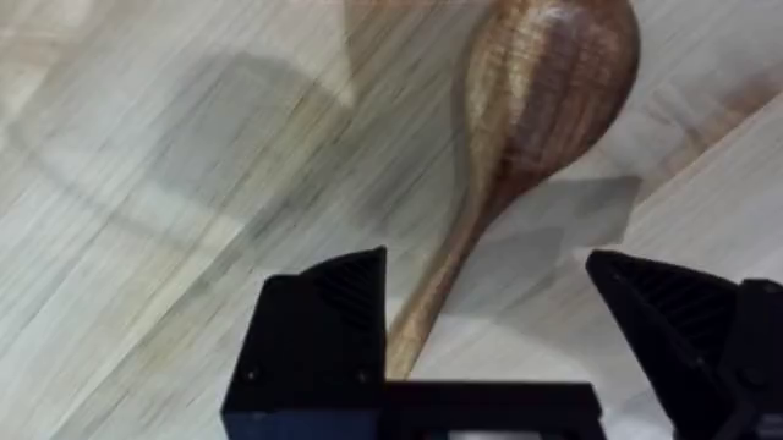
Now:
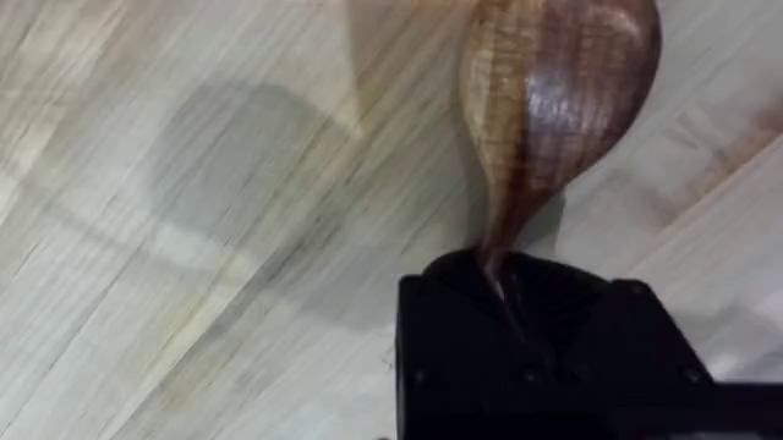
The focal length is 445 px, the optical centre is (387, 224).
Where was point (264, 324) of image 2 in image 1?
[248, 283]
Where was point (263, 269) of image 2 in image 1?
[249, 226]
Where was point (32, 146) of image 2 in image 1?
[24, 86]
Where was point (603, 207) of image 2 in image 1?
[581, 180]
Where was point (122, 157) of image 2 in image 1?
[115, 103]
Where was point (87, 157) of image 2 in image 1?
[79, 101]
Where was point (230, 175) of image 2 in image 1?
[221, 128]
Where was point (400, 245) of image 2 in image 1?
[385, 208]
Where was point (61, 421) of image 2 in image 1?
[40, 375]
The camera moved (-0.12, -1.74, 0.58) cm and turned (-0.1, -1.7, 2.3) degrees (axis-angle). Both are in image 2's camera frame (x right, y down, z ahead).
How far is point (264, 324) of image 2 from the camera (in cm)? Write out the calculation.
Match in image 1: (248, 283)
Lens distortion: small
With the camera's turn undone = (248, 283) rotated by (0.1, 1.7, -2.3) degrees = (265, 287)
Shift in y = 287 − 324 = -37 px
Pixels from centre = 287 − 224 = 63 px
Depth = (focal length × move down − pixels from centre × move ahead) / shift = (445 × (-1.74) − 63 × 0.58) / (-37) = (-774.3 − 36.54) / (-37) = -810.84 / (-37) = 21.9 cm
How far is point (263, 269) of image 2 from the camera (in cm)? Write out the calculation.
Match in image 1: (249, 226)
Lens distortion: small
With the camera's turn undone = (249, 226) rotated by (0.1, 1.7, -2.3) degrees = (264, 230)
Shift in y = 230 − 269 = -39 px
Pixels from centre = 230 − 224 = 6 px
Depth = (focal length × move down − pixels from centre × move ahead) / shift = (445 × (-1.74) − 6 × 0.58) / (-39) = (-774.3 − 3.48) / (-39) = -777.78 / (-39) = 19.9 cm
